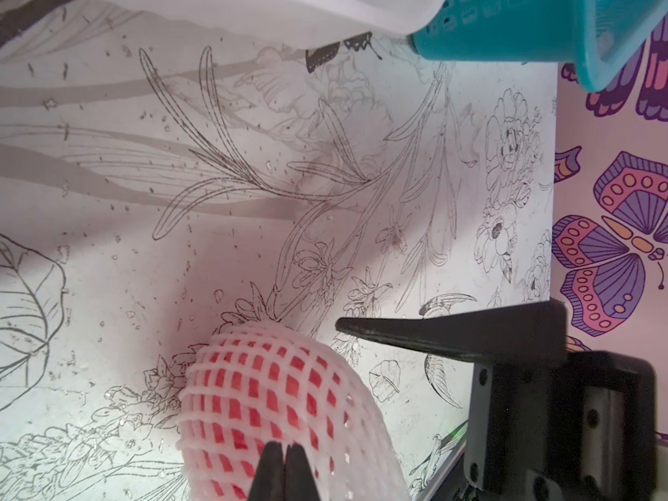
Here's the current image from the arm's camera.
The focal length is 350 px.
Question: Could you tell me how far to the left or right the teal basket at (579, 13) is from the fingers? A rough figure will do. Reply in plain English.
Answer: About 13 centimeters right, I think.

Question: if the hand moves 6 centimeters straight ahead, does it still fall short of the teal basket
Answer: Yes

